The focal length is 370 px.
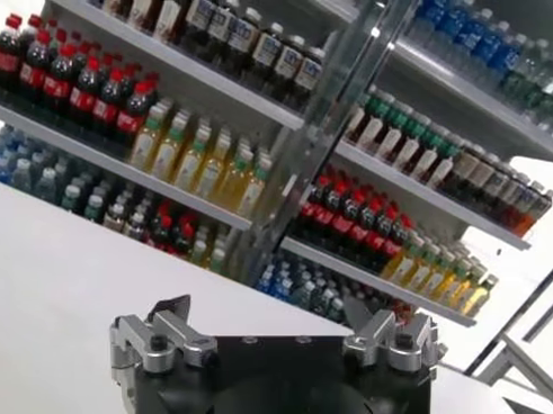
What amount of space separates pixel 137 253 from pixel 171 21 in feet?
2.430

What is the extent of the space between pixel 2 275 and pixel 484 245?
1910 millimetres

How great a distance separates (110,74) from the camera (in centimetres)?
104.6

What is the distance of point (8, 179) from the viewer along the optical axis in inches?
41.92

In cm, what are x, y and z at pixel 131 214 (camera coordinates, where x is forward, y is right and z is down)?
(119.4, -48.2, 2.4)

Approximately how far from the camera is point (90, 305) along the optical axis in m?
0.443

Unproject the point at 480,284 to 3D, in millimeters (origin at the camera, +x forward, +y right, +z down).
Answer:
(1465, 771, 294)

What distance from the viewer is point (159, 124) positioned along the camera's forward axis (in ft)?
3.605

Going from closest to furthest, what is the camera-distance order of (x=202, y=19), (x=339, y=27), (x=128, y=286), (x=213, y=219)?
(x=128, y=286) → (x=202, y=19) → (x=339, y=27) → (x=213, y=219)

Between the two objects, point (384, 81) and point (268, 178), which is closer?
point (268, 178)

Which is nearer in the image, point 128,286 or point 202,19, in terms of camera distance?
point 128,286

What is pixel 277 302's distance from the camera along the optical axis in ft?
2.276

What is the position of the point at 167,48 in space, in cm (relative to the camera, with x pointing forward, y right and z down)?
(100.7, -30.2, -43.6)

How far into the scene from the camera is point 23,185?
3.531ft

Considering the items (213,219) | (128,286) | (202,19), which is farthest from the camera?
(213,219)

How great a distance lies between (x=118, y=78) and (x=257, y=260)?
0.681 m

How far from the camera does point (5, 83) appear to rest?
3.233 feet

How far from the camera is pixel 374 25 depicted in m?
0.993

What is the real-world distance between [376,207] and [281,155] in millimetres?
378

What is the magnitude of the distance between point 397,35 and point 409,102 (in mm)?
578

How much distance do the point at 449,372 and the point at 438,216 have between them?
3.377ft

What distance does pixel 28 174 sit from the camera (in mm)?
1063

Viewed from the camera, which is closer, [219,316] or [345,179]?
[219,316]
